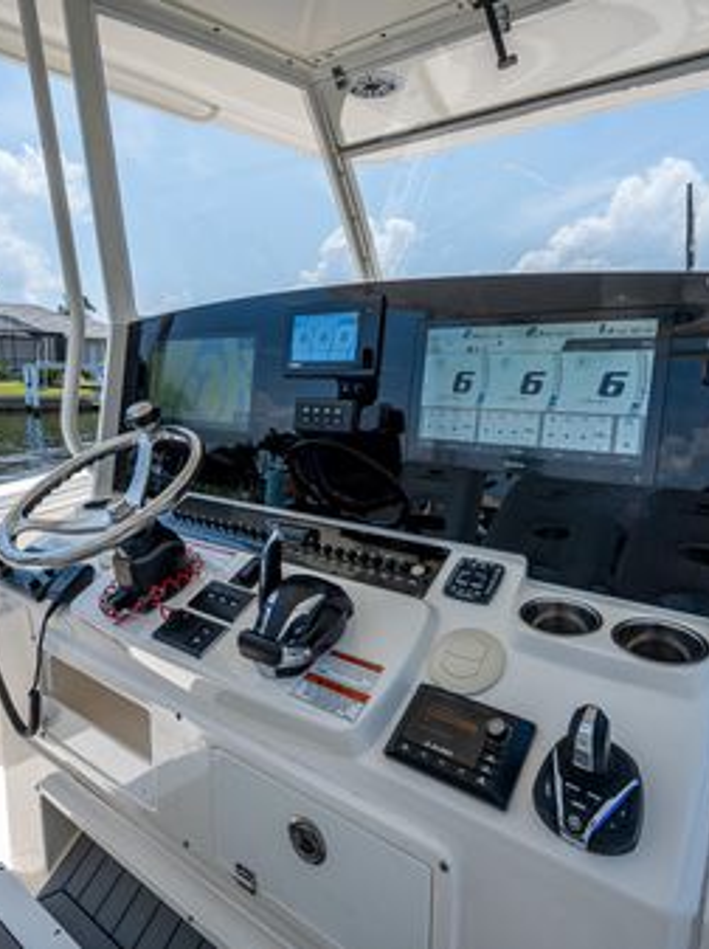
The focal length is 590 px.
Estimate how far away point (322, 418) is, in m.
1.14
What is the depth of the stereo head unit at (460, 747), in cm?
67.1
